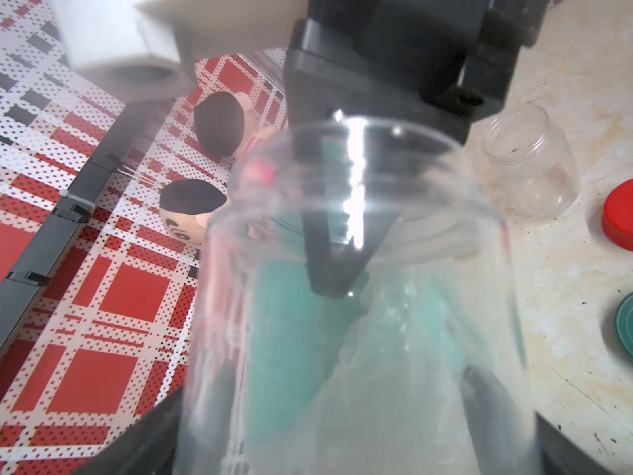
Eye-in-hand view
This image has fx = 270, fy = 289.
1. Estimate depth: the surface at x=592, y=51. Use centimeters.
34.7 centimeters
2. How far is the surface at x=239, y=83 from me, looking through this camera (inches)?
25.5 inches
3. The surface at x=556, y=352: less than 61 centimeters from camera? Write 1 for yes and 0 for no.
1
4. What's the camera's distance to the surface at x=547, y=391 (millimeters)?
263 millimeters
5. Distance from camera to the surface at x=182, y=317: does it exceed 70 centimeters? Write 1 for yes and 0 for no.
0
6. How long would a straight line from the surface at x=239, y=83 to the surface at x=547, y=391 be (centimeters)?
75.6 centimeters
